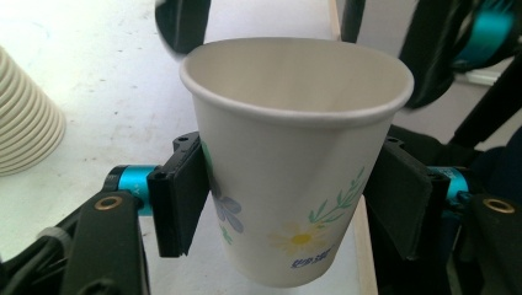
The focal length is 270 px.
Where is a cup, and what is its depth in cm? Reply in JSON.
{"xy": [299, 98], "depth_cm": 11.0}
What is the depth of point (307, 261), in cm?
9.0
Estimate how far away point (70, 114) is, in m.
0.230
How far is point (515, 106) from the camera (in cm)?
37.8
